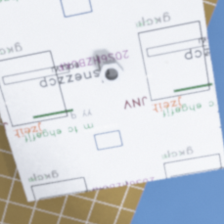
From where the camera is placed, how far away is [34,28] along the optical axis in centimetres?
28.6

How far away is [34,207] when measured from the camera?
353 mm

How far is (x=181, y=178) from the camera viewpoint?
1.125 feet

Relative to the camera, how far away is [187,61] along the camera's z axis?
0.29 metres

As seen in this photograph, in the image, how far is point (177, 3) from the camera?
27.9 cm

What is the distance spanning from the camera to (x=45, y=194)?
334 millimetres
